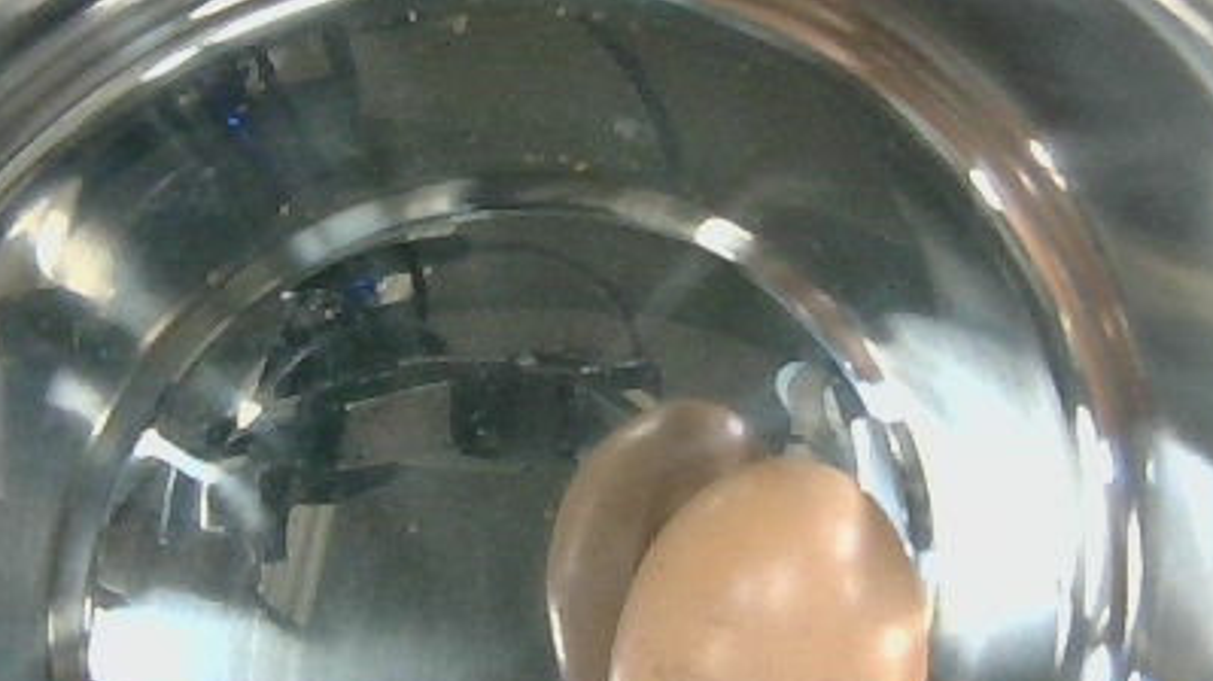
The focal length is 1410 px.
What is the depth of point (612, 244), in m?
0.216
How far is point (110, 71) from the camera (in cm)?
17.5
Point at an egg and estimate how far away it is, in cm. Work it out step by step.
Pixel: (767, 661)
Edge pixels: (612, 676), (925, 676)
Apparent size = 925 - 612 = 313 px
Real size ≈ 4.3 cm
Depth = focal length · real size / apparent size = 1410 · 4.3 / 313 = 19.4 cm
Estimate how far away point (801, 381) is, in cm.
22.5
